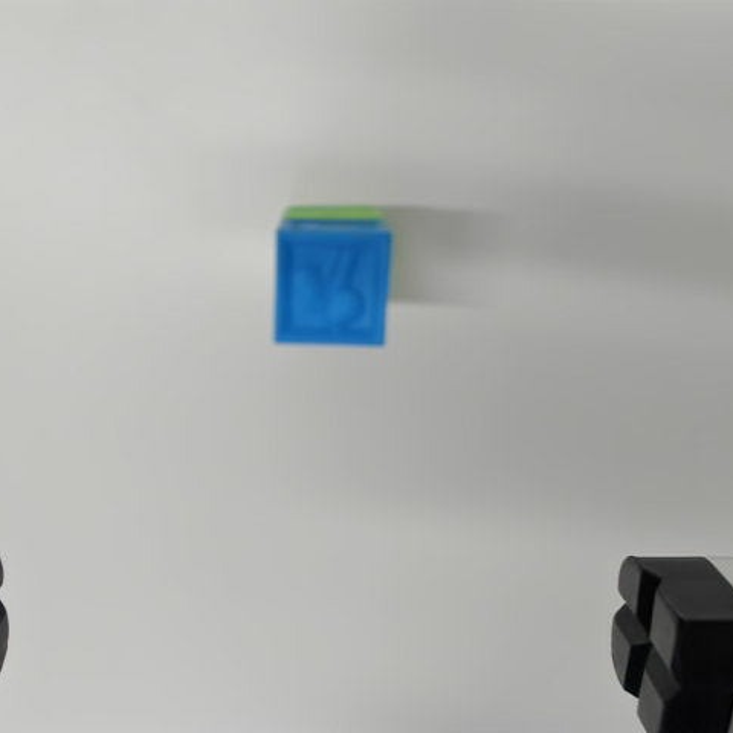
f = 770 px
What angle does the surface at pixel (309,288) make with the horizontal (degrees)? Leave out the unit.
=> 4
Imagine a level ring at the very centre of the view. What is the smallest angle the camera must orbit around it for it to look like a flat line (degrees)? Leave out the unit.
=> 74
